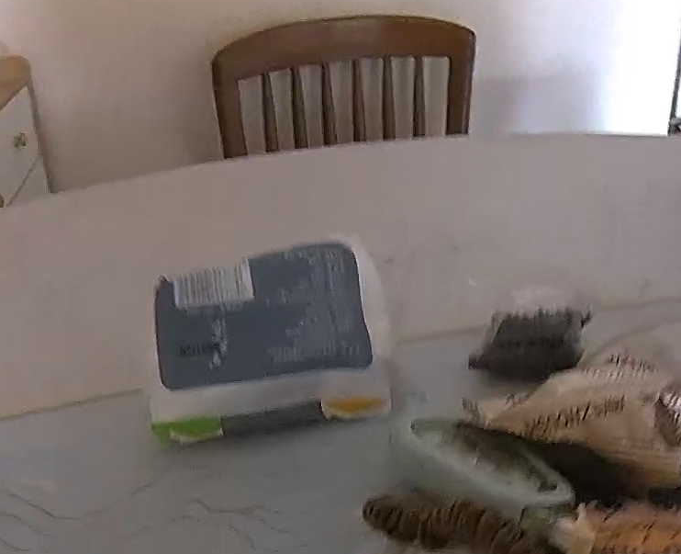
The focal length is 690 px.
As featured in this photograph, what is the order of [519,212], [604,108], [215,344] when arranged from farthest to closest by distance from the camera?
[604,108], [519,212], [215,344]

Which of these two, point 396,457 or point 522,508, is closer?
point 522,508

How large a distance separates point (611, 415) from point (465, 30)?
40.65 inches

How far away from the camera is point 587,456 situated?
22.1 cm

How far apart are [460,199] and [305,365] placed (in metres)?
0.247

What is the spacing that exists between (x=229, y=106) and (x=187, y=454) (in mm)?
895

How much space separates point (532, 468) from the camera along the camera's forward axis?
22.8cm

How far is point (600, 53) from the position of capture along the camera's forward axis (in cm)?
129.8

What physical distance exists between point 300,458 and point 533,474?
100mm

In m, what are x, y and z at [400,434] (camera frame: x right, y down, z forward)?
(0.022, 0.059, 0.256)

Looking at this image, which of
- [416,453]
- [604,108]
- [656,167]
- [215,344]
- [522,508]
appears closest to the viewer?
[522,508]

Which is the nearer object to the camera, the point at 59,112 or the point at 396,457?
the point at 396,457

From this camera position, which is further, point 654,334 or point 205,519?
point 654,334

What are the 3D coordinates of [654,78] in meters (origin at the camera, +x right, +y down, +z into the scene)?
(0.650, -0.455, 1.342)

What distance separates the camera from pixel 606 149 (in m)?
0.586

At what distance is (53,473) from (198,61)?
3.302 ft

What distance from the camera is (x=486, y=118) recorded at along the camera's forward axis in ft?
4.361

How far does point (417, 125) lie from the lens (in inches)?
48.52

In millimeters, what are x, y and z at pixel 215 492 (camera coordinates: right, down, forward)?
(-53, 84, 266)

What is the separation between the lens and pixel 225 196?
20.90 inches

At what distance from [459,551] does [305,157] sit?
0.443 metres

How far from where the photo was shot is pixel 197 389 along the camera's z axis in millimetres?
278

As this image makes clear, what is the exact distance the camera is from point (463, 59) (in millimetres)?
1150
